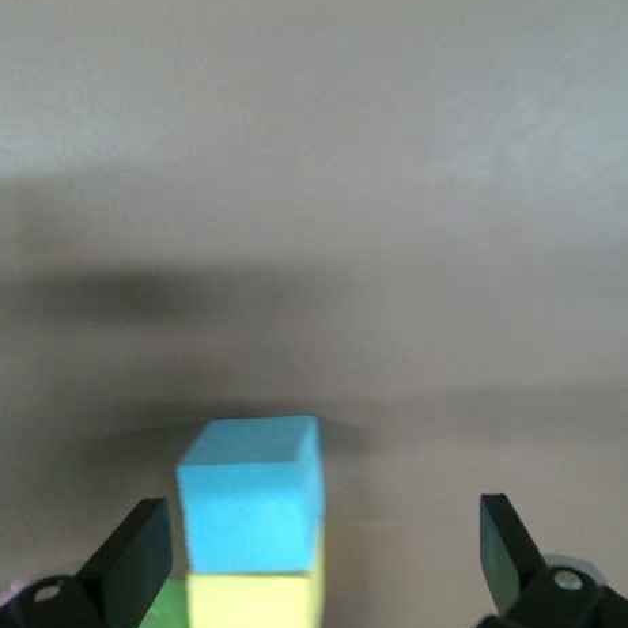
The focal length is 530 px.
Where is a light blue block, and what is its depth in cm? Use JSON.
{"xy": [252, 488], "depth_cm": 24.5}
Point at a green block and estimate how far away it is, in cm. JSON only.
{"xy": [166, 615], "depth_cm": 28.9}
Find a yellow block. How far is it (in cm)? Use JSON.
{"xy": [230, 604], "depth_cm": 25.4}
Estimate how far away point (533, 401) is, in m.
0.302
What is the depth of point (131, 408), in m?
0.307
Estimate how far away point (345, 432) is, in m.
0.308
